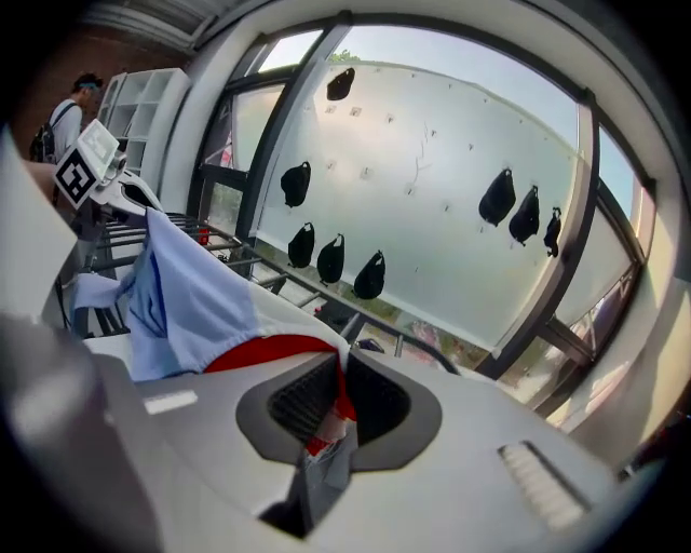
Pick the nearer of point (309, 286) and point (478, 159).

point (309, 286)

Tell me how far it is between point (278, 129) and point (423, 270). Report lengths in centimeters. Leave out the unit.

110.8

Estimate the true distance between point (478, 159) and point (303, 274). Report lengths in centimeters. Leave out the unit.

106.5

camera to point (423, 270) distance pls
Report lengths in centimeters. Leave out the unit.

71.0

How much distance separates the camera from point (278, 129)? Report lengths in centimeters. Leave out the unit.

73.6

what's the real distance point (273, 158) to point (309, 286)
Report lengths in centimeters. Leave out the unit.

90.7

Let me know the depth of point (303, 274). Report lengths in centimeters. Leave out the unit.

94.8

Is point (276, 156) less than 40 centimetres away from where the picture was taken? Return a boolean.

False

